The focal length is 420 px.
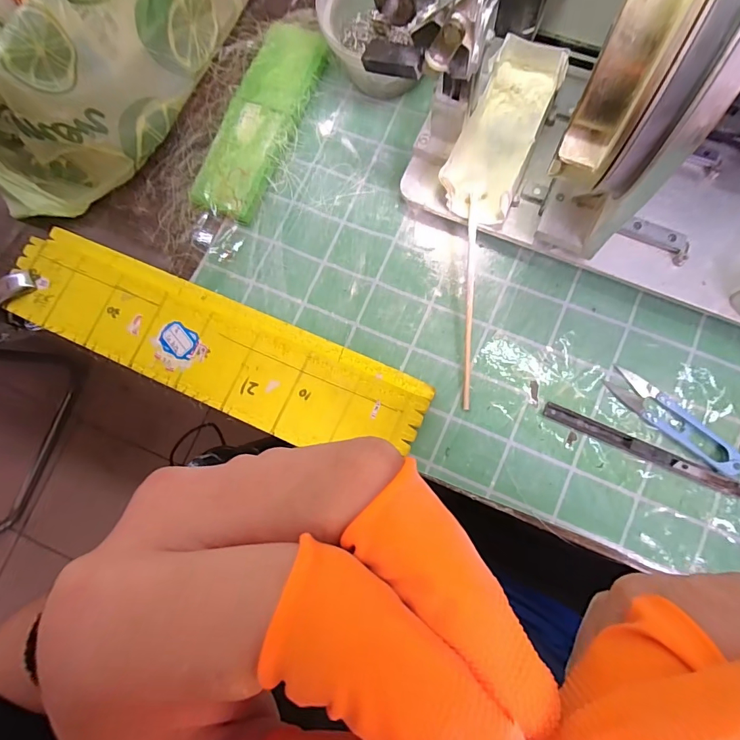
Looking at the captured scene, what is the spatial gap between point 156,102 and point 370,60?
20.0 cm

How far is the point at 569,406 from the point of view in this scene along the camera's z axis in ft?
0.990

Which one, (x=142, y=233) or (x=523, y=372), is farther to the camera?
(x=142, y=233)

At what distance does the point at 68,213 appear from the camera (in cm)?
37.7

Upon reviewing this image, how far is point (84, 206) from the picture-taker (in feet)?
1.248

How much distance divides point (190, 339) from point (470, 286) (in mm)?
214

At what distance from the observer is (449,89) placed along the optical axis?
0.948 feet

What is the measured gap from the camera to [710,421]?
28.8cm

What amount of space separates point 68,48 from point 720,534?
562 mm

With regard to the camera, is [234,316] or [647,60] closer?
[647,60]

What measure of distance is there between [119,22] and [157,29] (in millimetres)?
31

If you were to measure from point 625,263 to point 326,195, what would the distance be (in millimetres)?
239

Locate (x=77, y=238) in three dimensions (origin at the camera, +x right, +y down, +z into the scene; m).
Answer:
(-0.239, -0.107, 0.358)

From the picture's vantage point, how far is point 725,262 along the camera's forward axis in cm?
28.9

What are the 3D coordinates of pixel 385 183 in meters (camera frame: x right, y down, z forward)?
(0.014, -0.155, 0.356)

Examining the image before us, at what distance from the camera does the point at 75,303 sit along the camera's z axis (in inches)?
13.45

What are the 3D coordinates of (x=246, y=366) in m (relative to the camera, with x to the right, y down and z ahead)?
(-0.090, -0.002, 0.312)

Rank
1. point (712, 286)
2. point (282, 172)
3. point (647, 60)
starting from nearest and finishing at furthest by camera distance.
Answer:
point (647, 60) → point (712, 286) → point (282, 172)

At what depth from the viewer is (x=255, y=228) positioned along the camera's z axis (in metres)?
0.359

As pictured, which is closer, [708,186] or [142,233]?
[708,186]

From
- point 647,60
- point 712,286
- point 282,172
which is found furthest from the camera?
point 282,172

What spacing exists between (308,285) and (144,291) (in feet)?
0.410

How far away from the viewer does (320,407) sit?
300 mm
